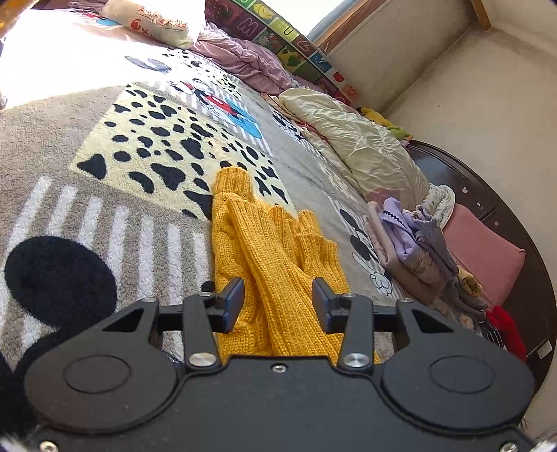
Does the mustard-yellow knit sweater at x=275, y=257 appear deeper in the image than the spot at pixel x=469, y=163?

no

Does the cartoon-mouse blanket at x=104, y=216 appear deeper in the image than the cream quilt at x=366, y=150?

no

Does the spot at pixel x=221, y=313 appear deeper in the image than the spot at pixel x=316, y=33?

no

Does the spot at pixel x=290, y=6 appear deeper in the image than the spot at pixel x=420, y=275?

yes

